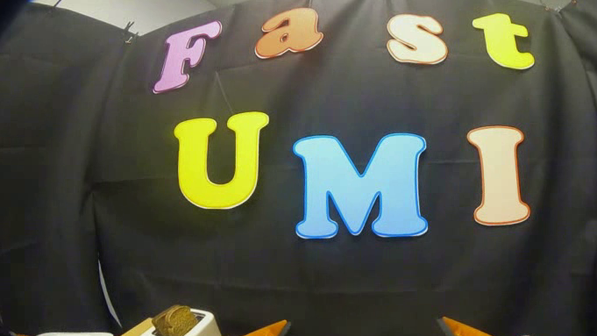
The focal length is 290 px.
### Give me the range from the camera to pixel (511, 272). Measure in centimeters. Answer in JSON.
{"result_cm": 53.4}

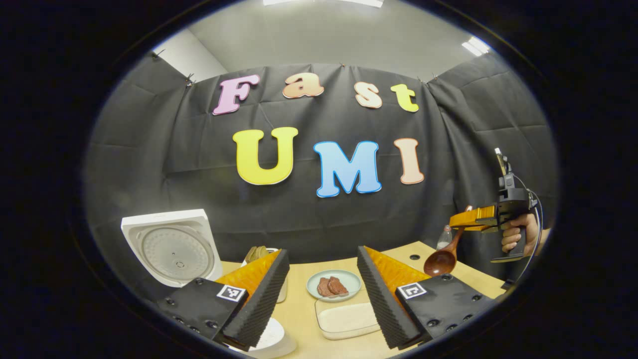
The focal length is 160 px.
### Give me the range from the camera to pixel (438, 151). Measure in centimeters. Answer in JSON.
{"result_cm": 78.9}

